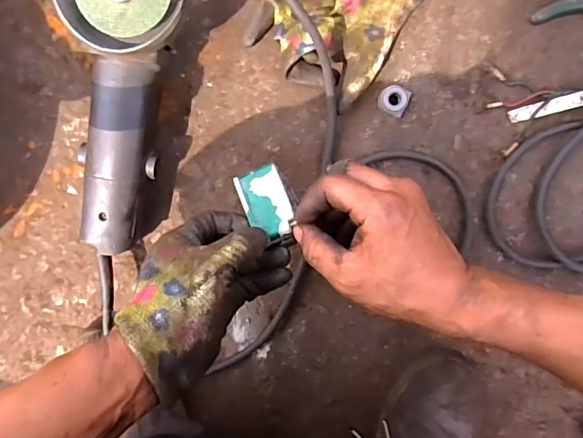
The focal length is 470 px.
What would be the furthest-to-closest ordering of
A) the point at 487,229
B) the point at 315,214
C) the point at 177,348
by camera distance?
the point at 487,229 > the point at 315,214 > the point at 177,348

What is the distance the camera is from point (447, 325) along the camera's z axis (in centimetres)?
32.7

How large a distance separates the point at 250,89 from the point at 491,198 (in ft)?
0.888

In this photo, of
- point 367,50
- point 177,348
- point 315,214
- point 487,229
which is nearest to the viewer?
point 177,348

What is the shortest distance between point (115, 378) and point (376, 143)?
0.332m

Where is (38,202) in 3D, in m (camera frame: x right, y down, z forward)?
(-0.266, -0.018, 0.480)

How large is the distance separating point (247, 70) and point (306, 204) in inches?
7.62

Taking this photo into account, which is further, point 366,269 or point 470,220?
point 470,220

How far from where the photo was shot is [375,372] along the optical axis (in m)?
0.522

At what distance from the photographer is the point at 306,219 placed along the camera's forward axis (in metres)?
0.358

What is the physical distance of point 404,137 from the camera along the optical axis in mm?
488

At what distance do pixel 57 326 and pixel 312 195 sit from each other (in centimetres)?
34.0

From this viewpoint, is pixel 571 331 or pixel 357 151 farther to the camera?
pixel 357 151

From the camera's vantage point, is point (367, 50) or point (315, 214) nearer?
point (315, 214)

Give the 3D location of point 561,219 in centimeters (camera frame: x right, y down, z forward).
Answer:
(28.1, 0.0, 50.5)

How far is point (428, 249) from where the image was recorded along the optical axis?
0.321 m

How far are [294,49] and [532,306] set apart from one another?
11.50 inches

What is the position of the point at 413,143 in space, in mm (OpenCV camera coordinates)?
(125, -78, 489)

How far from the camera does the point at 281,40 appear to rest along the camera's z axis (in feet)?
1.450

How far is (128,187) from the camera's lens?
0.430m

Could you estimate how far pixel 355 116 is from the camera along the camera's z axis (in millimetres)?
484

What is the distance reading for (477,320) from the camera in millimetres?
319

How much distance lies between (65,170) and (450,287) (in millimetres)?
385
